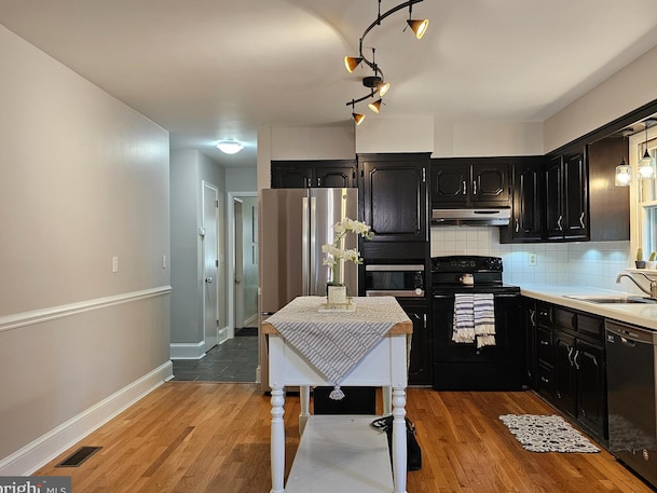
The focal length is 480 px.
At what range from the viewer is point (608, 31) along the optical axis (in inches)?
105

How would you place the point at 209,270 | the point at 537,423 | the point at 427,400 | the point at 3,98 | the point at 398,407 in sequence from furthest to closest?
the point at 209,270 → the point at 427,400 → the point at 537,423 → the point at 3,98 → the point at 398,407

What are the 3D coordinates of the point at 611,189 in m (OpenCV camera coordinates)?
(2.22, -0.45, 3.73)

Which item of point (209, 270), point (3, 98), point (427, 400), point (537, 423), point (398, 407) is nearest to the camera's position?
point (398, 407)

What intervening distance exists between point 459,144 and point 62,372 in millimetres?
3811

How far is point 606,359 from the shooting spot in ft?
9.33

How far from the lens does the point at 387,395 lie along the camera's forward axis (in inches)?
121

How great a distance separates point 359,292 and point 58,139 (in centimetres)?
264

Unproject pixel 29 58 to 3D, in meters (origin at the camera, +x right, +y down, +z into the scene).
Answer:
(-1.74, -1.09, 2.80)

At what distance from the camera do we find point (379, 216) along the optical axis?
173 inches

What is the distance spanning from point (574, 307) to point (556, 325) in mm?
381

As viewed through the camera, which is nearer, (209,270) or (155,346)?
(155,346)

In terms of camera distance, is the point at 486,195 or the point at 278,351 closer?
the point at 278,351

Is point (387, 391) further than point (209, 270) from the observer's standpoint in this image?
No

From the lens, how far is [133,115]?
13.4ft

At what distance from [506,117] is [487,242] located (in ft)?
4.00

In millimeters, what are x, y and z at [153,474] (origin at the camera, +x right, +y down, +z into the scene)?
(-985, 1284, 2713)

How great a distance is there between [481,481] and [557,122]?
318cm

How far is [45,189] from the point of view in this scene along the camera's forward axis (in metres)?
2.93

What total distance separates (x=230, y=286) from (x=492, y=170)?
13.2 feet

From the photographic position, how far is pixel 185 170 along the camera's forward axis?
18.7 feet

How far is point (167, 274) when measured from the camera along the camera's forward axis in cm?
483

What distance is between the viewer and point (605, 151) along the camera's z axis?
12.3 feet
